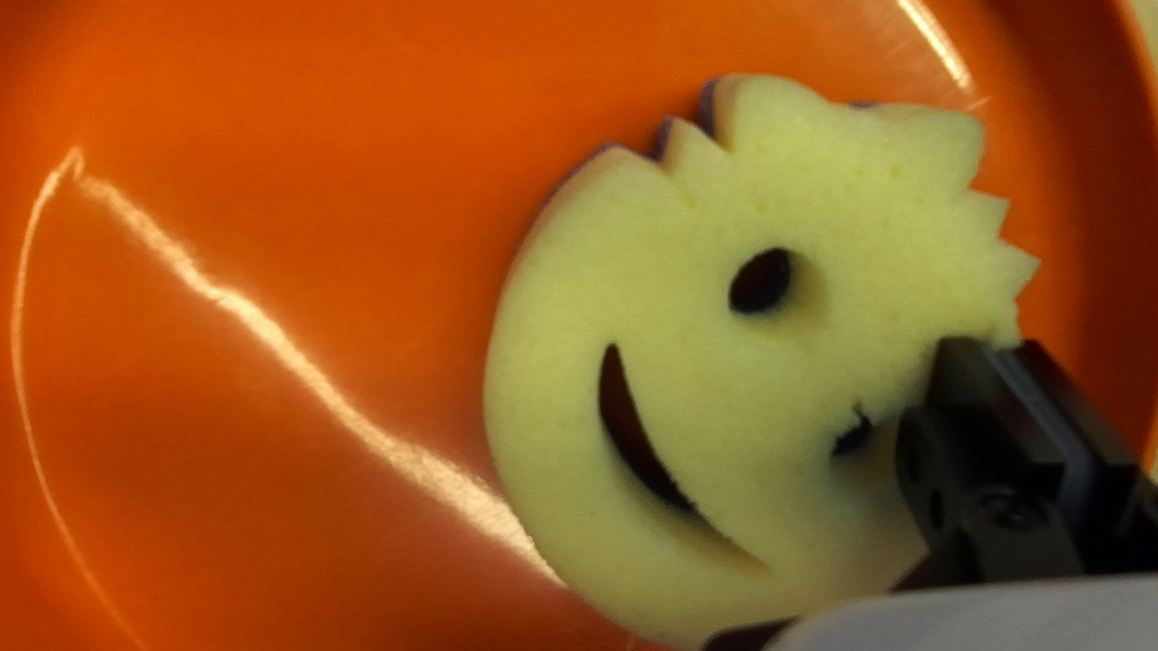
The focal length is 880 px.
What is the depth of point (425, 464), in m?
0.192
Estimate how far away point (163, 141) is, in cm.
16.5
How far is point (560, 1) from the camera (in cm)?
16.7
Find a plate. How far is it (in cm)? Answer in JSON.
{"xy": [216, 151], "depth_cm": 16.7}
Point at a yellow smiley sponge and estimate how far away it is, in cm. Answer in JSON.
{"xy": [746, 277], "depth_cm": 16.9}
